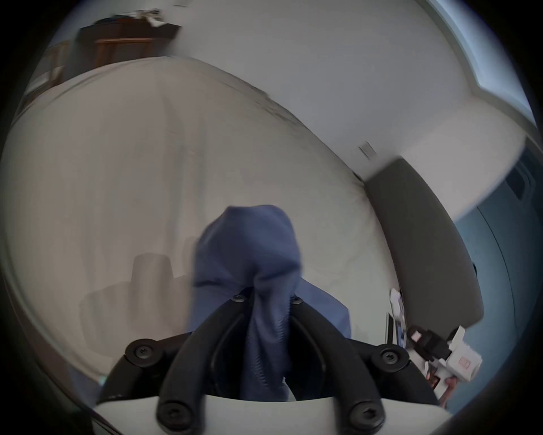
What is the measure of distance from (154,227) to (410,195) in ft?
4.677

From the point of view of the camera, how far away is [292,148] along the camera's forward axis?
0.672m

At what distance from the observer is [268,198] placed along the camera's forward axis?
1.251 feet

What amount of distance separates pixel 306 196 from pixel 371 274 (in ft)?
1.375

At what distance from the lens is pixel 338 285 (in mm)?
380

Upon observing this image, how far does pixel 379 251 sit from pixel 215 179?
869 mm

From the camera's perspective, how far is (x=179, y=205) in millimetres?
234

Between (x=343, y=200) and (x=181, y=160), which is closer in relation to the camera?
(x=181, y=160)

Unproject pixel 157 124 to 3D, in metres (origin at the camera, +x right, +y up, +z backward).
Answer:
(-0.270, 0.220, -0.274)

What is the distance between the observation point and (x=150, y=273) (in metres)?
0.160

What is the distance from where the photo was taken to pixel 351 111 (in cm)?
100.5

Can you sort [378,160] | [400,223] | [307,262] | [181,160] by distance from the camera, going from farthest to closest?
[378,160] → [400,223] → [307,262] → [181,160]

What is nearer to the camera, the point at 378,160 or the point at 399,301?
the point at 399,301

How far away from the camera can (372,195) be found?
1266mm

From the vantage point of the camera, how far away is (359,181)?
4.392 feet

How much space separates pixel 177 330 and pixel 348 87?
151.5 centimetres

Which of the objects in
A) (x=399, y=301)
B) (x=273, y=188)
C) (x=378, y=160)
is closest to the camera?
(x=273, y=188)

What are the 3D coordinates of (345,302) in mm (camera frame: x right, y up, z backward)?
(198, -226, -364)

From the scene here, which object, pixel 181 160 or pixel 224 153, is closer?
pixel 181 160

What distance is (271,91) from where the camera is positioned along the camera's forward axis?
0.992 meters

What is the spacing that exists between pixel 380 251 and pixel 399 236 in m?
0.299

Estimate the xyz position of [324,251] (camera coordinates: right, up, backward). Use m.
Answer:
(0.142, -0.089, -0.415)

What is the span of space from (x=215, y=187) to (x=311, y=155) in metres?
0.638
